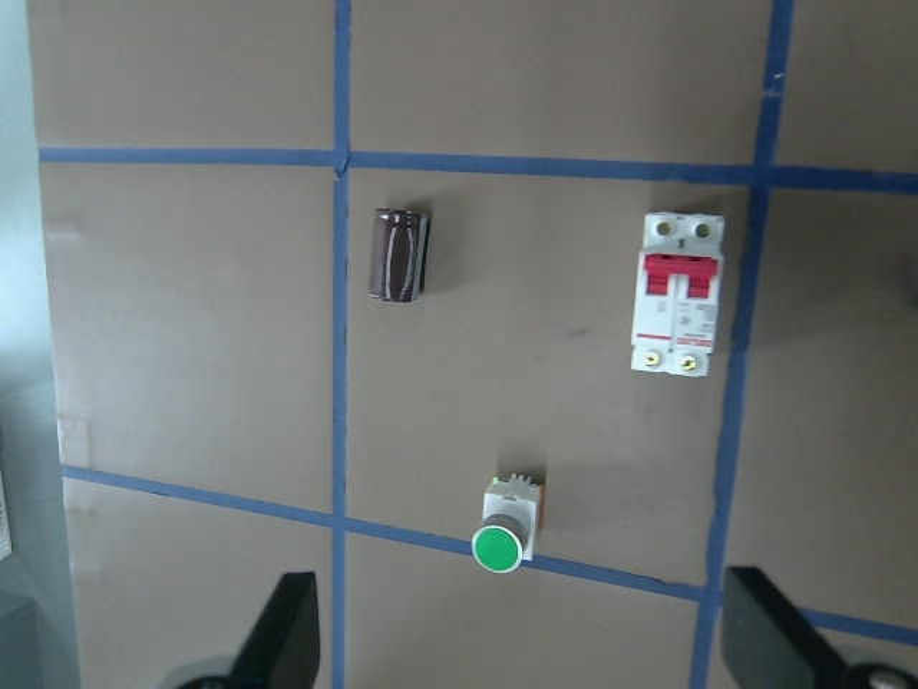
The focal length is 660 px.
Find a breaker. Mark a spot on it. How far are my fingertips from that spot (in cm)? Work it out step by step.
Where the fingertips would meet: pixel (514, 585), depth ≈ 16.0 cm
Breaker: pixel (680, 264), depth ≈ 29.2 cm
Ahead = object depth − fingertip depth = 29.2 − 16.0 = 13.2 cm
Right of the fingertips ≈ 8.3 cm
Down from the fingertips ≈ -9.3 cm
Straight-line distance = √(ahead² + right² + down²) = √(13.2² + 8.3² + (-9.3)²) = 18.2 cm
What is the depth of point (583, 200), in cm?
36.9
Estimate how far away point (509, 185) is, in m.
0.379
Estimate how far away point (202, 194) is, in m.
0.437
